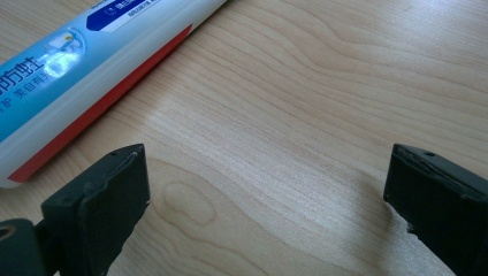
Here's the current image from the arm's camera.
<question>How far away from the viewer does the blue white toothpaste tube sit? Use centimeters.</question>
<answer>10.0 centimetres</answer>
